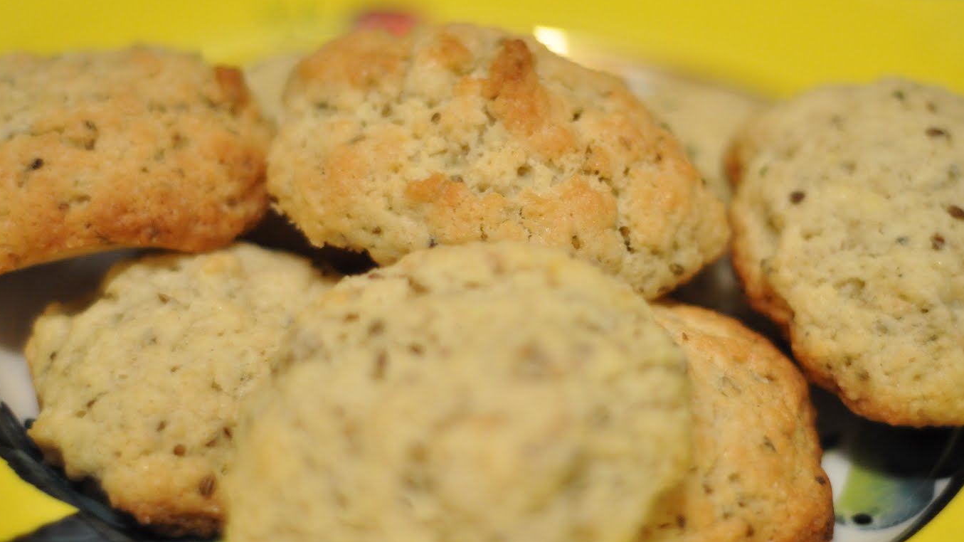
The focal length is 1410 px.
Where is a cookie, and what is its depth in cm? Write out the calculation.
Position in the image: (487, 155)
Opposite edges: (285, 114), (723, 206)
Size in the image = √((723 - 285)² + (206 - 114)²) = 448 px
Actual size ≈ 5.7 cm
Distance = focal length · actual size / size in the image = 1410 · 5.7 / 448 = 17.9 cm
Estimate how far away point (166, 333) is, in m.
0.178
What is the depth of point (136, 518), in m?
0.171
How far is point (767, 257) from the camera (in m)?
0.189
